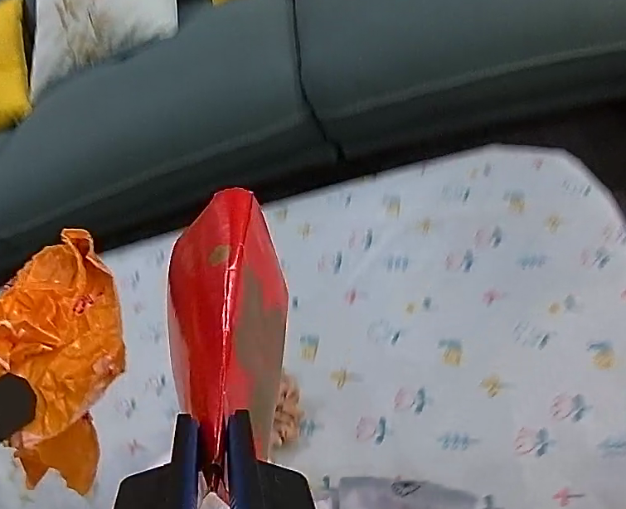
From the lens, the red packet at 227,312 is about 5.3 inches away.
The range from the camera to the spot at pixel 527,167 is 15.3 inches.
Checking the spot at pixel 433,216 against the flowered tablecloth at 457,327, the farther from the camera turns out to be the spot at pixel 433,216.
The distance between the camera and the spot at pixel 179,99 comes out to 31.6 inches.
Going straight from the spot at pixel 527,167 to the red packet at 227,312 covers 13.1 inches.
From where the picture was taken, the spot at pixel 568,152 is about 37.5 inches away.
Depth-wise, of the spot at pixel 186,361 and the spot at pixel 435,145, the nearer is the spot at pixel 186,361.
